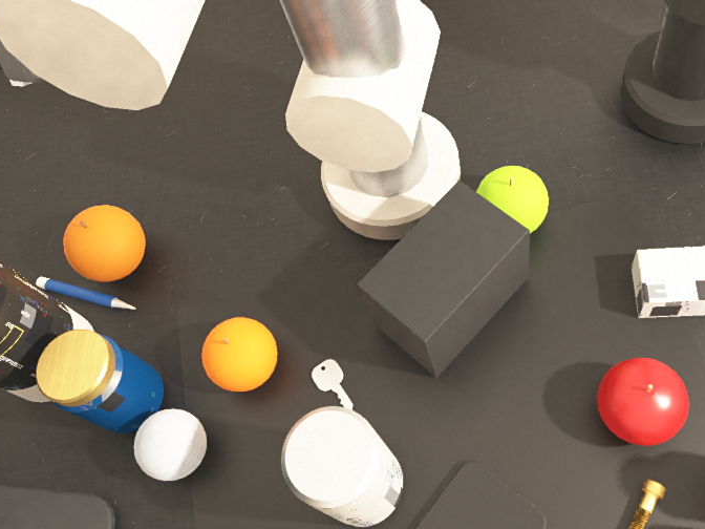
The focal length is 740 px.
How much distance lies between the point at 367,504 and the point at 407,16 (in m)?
0.35

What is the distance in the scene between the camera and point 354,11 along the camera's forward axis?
0.46 meters

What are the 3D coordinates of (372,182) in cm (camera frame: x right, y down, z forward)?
(1.8, -7.2, 63.9)

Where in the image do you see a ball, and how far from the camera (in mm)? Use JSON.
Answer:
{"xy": [170, 444], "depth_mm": 580}

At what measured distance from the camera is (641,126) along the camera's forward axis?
26.34 inches

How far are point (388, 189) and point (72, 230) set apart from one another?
0.940ft

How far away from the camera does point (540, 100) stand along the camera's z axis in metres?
0.71

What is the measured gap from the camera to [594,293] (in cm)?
61.8

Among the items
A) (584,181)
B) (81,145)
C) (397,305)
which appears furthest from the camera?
(81,145)

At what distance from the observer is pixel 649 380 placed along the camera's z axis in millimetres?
520

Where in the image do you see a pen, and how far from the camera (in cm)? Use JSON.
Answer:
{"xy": [81, 293], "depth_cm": 70.9}

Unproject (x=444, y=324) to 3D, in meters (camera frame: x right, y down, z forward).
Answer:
(0.068, 0.045, 0.543)

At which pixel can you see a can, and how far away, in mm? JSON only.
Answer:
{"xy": [341, 467], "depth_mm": 476}

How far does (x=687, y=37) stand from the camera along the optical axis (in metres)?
0.58

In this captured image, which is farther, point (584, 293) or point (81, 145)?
point (81, 145)

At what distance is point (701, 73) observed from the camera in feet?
1.99

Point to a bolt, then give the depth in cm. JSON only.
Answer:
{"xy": [647, 503], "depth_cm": 52.9}

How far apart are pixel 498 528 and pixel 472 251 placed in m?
0.21

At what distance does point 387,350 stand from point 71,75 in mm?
331

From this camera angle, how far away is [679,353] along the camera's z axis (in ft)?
1.91

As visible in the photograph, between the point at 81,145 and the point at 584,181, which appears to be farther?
the point at 81,145
